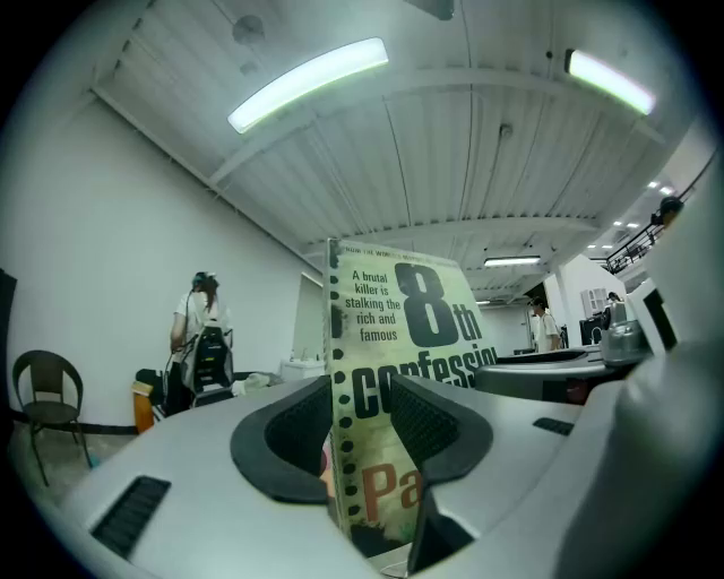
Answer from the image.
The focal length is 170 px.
Depth to pixel (361, 217), please. In m, please.

Roughly 2.4 metres from the viewpoint.

Would you say pixel (365, 205) is behind pixel (511, 301), depth-wise, from the camera's view? (Y/N)

N

Say the depth of pixel (425, 228). In m, please.

Roughly 2.4 metres from the viewpoint.

Work out how far pixel (375, 217) is from the camera's viewpoint. In m, please.

Close to 2.4 metres.

Camera-to-pixel (379, 222) range? In m, please.

That's 2.5 metres.

